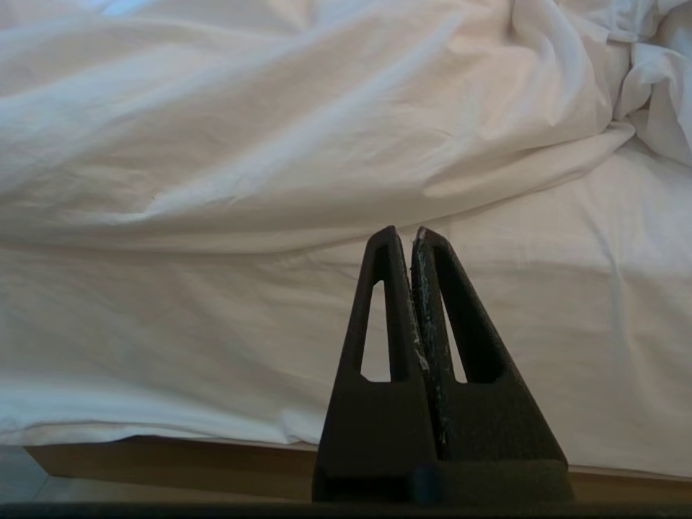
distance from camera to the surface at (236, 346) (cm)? 43.3 cm
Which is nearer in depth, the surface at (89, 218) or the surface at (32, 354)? the surface at (89, 218)
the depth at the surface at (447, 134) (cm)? 31.6 cm
